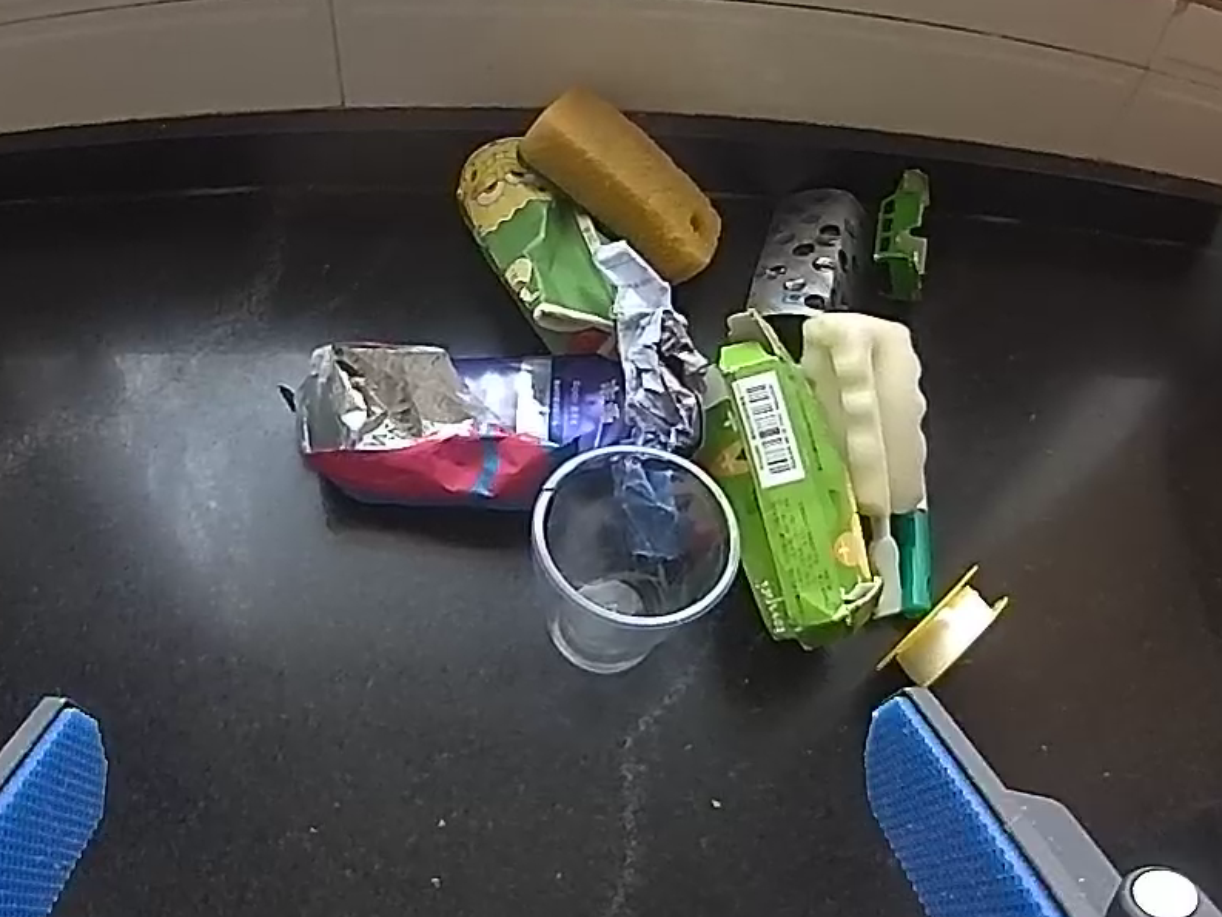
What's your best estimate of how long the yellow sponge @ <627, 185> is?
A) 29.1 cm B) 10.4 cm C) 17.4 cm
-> B
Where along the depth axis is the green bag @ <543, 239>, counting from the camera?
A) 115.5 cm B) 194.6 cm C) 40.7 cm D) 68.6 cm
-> C
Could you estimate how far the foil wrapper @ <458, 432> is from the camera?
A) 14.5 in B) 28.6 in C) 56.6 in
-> A
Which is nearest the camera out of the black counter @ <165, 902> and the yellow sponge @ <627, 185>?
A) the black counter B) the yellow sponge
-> A
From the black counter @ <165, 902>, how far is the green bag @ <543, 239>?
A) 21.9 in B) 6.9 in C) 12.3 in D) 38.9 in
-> C
